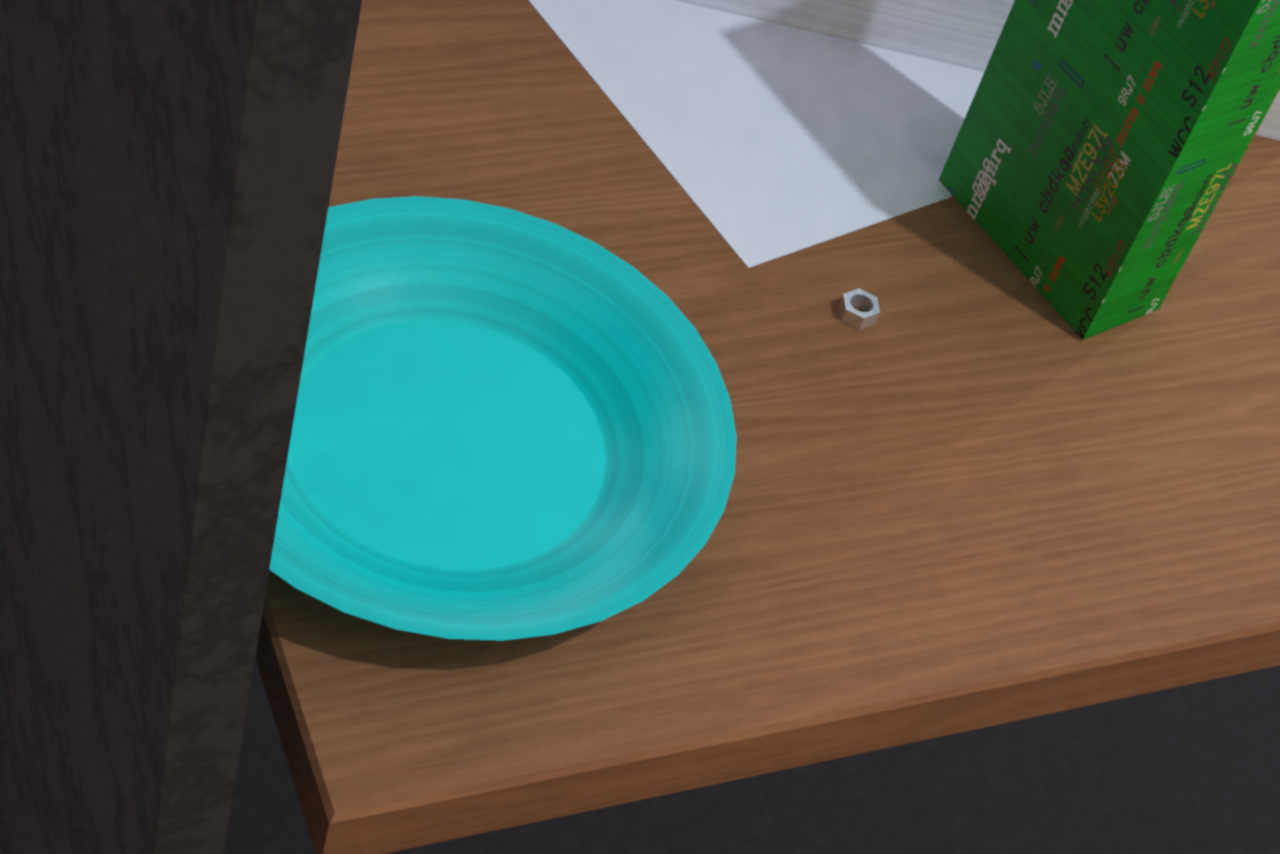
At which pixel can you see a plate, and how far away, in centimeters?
[494, 426], 82.0 centimeters

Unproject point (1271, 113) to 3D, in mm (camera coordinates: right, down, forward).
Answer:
(259, -128, 1003)

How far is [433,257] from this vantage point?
85.0 centimetres

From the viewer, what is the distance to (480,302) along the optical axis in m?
0.850

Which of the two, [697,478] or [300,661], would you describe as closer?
[300,661]

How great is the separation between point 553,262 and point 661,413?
0.231 feet

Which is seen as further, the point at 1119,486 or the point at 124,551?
the point at 1119,486

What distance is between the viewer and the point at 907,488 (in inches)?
33.34

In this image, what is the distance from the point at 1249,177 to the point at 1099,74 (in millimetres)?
162

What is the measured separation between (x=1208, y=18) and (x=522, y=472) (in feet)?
0.891

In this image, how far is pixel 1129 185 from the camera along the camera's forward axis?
34.00 inches

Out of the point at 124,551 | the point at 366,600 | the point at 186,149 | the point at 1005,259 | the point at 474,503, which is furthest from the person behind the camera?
the point at 1005,259

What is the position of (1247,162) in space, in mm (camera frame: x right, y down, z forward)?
(248, -108, 1000)

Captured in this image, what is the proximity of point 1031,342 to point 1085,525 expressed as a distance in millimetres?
85

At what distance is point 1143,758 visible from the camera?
65.76 inches

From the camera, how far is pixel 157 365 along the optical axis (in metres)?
0.576

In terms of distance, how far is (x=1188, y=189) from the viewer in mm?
864

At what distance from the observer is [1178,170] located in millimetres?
848
